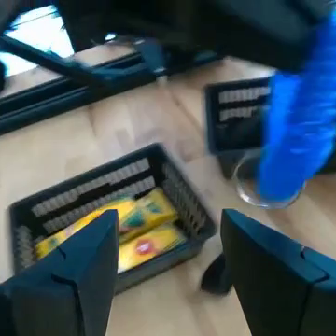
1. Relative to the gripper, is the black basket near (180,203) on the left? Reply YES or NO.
NO
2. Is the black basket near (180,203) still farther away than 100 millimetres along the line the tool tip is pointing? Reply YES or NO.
YES
